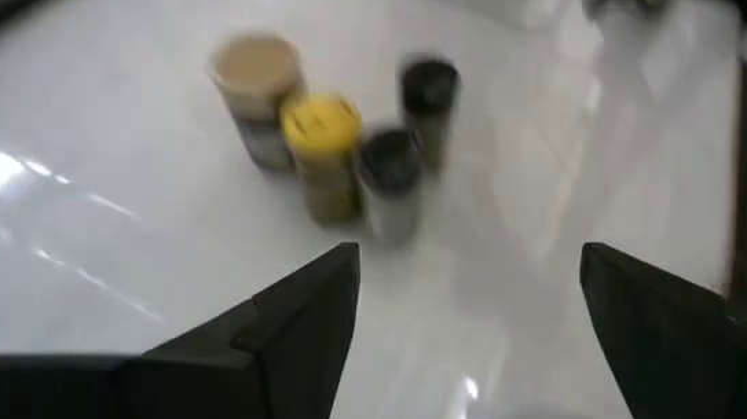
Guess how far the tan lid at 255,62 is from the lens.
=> Approx. 0.303 m
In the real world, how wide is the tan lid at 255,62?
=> Approx. 0.058 m
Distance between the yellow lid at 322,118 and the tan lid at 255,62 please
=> Approx. 0.069 m
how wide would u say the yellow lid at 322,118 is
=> Approx. 0.048 m
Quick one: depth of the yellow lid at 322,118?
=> Approx. 0.283 m
